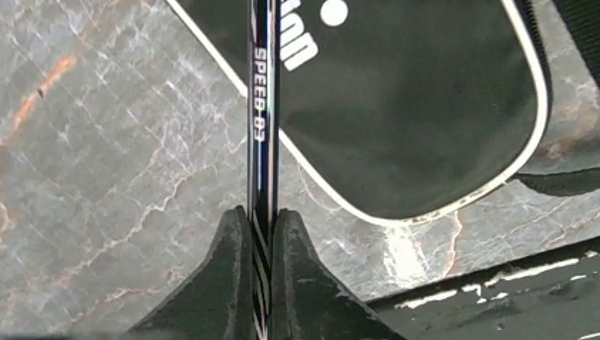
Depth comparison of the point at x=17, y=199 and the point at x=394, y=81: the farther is the point at x=17, y=199.
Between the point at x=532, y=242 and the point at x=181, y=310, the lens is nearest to the point at x=181, y=310.
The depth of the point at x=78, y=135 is 30.7 centimeters.
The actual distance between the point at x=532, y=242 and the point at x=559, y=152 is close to 4.3 centimeters.
